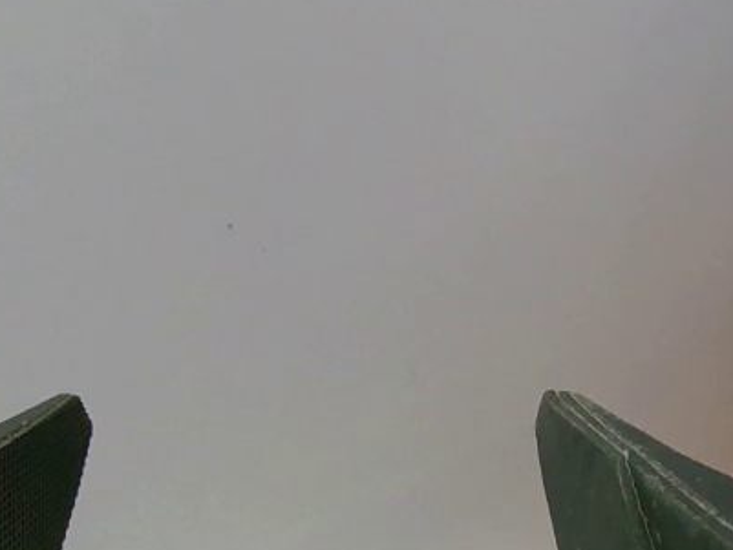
Now find how far the spot at pixel column 348, row 441 is from the spot at pixel column 159, row 15. Give it in inches. No need to be exact. Leave out the unit.
14
What's the camera's distance to the spot at pixel column 159, row 15 in inches? No need to be exact. Leave out the unit.
22
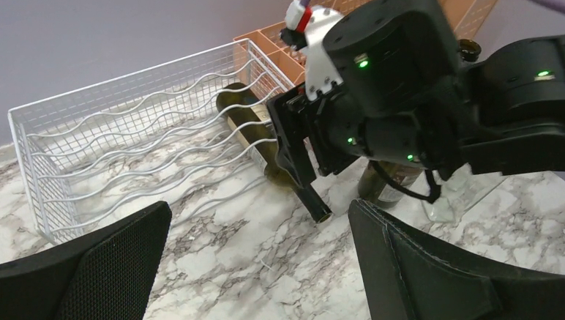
Now find how far the spot at pixel column 189, row 62 is from the spot at pixel column 461, row 198. Give it in inches. No need to be exact. Leave out the unit.
23
What's the camera's distance to the spot at pixel column 451, row 272 in inches? No need to be exact. Leave out the unit.
3
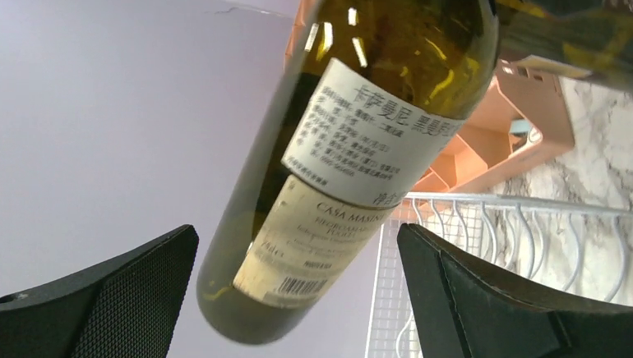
Now find how far the spot at pixel column 621, row 7 is from the spot at pixel column 571, row 309. Give it in inches. No need to be exact. Leave out the unit.
12
What's the camera's distance to the spot at pixel column 318, row 231 in inches? No need to be exact. Leave out the unit.
6
